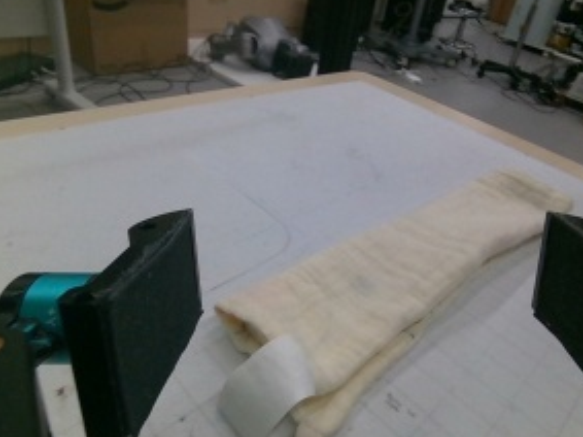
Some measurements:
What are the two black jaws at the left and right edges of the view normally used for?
Gripping and picking up objects

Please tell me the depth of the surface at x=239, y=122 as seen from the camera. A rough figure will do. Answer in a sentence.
The range from the camera to the surface at x=239, y=122 is 449 mm.

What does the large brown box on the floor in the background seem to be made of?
It seems to be made of cardboard.

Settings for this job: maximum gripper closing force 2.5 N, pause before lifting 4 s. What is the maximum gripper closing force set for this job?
The maximum gripper closing force is 2.5 N.

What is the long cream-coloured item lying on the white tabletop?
A folded cloth

